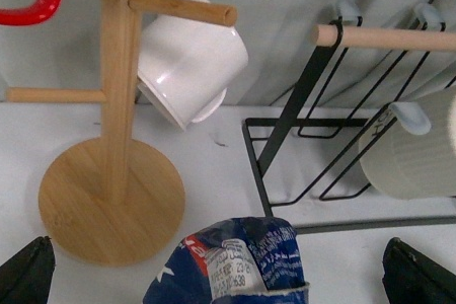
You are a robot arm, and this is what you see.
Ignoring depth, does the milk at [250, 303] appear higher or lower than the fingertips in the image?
The milk at [250, 303] is lower in the image.
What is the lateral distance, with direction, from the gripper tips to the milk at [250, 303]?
Best guess: 1.4 centimeters right.
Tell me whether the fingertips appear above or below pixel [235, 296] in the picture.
In the picture, the fingertips are above pixel [235, 296].
